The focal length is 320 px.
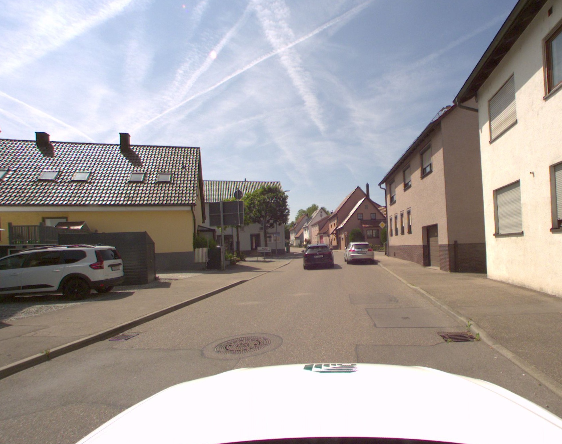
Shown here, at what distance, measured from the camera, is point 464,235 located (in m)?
13.0

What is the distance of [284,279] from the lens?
14016 millimetres

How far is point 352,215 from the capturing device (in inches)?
1959

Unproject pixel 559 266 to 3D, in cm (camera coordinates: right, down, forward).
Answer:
(597, 93, 612)

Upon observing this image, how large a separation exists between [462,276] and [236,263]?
1648 cm

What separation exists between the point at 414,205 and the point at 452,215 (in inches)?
189

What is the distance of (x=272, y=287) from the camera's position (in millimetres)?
11721

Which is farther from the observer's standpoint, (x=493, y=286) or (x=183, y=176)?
(x=183, y=176)

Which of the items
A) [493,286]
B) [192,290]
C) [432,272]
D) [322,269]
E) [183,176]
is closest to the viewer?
[493,286]

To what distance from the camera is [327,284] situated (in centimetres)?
1119

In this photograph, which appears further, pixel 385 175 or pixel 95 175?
pixel 385 175

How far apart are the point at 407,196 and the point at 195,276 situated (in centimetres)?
1312

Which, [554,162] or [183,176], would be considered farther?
[183,176]

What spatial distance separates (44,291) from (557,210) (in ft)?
45.6

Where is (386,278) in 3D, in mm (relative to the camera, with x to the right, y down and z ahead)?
(4174, 2200, 12115)

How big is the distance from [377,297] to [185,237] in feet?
47.9

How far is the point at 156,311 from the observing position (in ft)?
26.8

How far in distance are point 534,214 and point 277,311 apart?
21.5ft

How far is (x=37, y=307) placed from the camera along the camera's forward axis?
999 cm

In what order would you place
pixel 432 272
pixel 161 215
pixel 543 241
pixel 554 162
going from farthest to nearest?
pixel 161 215, pixel 432 272, pixel 543 241, pixel 554 162

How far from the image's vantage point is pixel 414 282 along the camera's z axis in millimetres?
9955

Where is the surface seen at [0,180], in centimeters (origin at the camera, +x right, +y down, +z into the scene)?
(-1491, -212, 2000)

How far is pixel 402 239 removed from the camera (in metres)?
21.0
